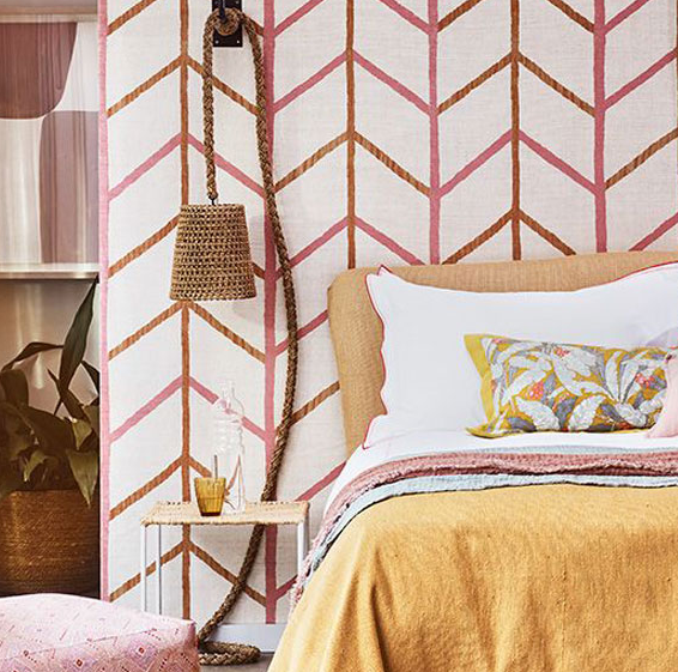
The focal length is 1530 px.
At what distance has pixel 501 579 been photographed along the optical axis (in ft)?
8.60

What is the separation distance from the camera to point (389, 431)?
12.7 feet

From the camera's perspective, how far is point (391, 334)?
4.02 metres

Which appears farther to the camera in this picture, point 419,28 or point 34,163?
point 34,163

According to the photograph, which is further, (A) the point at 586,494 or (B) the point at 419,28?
(B) the point at 419,28

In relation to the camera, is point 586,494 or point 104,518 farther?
point 104,518

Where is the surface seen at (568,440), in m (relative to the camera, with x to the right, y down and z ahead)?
(0.53, 0.24, 3.50)

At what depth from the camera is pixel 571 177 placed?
14.1 feet

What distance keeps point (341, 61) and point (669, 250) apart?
3.50 ft

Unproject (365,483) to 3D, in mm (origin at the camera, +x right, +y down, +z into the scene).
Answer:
(55, 294, 3082)

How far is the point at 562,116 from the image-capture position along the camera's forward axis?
4.28m

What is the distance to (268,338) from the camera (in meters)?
4.30

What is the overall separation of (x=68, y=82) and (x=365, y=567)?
297 cm

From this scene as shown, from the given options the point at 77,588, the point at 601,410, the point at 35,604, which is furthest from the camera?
the point at 77,588

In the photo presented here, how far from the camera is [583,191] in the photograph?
429cm

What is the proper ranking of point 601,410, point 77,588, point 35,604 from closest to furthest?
1. point 35,604
2. point 601,410
3. point 77,588

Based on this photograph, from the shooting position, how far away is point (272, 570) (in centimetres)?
429

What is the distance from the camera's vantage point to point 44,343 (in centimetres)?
519

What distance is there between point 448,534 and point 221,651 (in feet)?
5.44

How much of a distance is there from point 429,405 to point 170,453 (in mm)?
824

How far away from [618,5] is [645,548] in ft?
6.98

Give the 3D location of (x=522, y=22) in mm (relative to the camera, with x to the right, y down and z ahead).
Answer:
(519, -887, 4272)

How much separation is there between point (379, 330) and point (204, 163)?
0.69m
